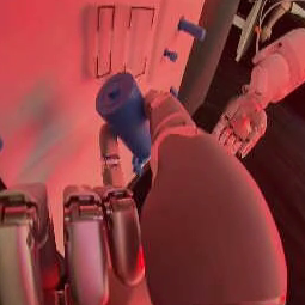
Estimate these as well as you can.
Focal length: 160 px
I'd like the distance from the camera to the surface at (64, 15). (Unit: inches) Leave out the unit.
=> 3.8
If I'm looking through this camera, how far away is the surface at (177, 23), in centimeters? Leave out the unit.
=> 22.6
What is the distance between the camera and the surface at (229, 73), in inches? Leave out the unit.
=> 68.4
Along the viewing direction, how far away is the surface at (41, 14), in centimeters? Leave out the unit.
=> 8.1
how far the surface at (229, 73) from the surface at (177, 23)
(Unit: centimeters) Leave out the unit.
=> 184.5
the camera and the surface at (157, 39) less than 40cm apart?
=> yes
